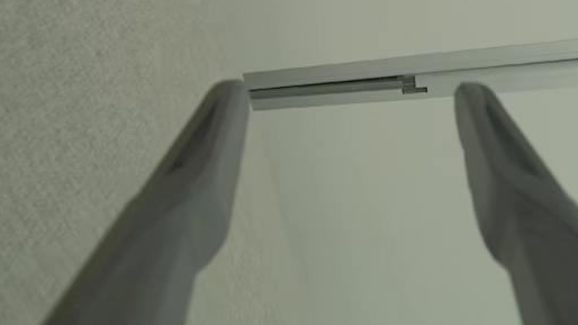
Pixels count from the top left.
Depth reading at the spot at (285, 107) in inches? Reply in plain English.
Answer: From the lens, the spot at (285, 107) is about 31.9 inches away.
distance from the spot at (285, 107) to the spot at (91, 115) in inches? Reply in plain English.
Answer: The distance of the spot at (285, 107) from the spot at (91, 115) is about 22.6 inches.
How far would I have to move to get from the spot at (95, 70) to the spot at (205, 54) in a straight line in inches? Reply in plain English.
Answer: The 3D distance between the spot at (95, 70) and the spot at (205, 54) comes to 5.2 inches.
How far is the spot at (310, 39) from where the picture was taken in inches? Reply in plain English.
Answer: The camera's distance to the spot at (310, 39) comes out to 29.1 inches.
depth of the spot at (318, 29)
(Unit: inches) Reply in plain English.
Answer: The depth of the spot at (318, 29) is 28.6 inches.
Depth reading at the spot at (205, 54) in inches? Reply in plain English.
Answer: From where the picture was taken, the spot at (205, 54) is about 14.6 inches away.
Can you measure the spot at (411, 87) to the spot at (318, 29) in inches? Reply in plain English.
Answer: The straight-line distance between the spot at (411, 87) and the spot at (318, 29) is 6.1 inches.
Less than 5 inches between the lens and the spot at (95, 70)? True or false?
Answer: False.
